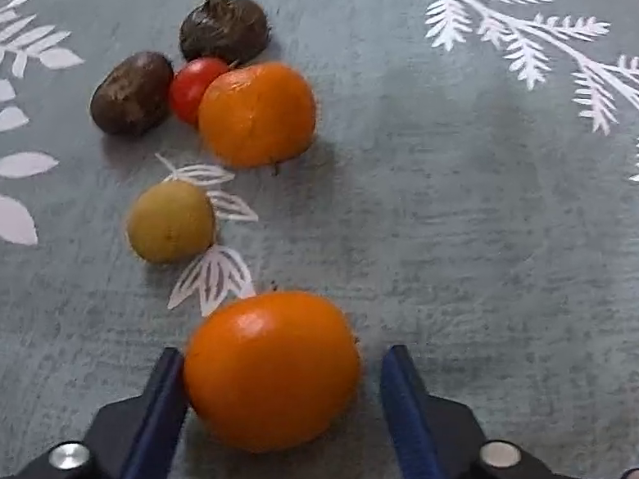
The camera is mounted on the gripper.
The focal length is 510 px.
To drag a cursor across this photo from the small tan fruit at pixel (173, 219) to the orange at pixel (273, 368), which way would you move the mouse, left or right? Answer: Right
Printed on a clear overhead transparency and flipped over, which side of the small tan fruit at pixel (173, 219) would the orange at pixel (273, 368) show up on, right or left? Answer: Left
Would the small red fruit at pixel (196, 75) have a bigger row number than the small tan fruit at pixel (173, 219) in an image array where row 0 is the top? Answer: No
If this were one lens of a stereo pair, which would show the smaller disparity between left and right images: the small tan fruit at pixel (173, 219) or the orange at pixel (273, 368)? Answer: The small tan fruit
